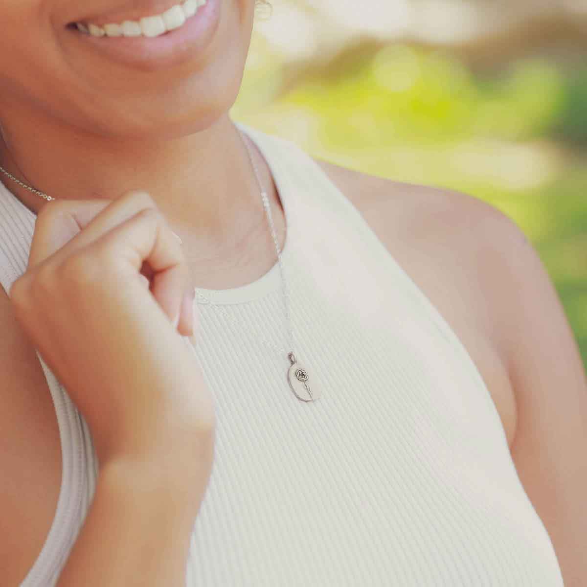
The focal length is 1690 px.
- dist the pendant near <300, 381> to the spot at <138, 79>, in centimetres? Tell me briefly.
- Taking depth into account, the pendant near <300, 381> and the spot at <138, 79> are 14cm apart.
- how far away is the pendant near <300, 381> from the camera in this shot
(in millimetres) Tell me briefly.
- From where the picture was taken, the pendant near <300, 381> is about 685mm away.
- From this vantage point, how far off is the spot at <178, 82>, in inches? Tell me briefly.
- The spot at <178, 82> has a depth from the camera of 26in.
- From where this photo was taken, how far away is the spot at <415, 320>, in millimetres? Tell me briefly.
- Looking through the camera, the spot at <415, 320> is about 747mm away.
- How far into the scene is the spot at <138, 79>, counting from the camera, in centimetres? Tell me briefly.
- The camera is separated from the spot at <138, 79> by 65cm.
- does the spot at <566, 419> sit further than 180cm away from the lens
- No.
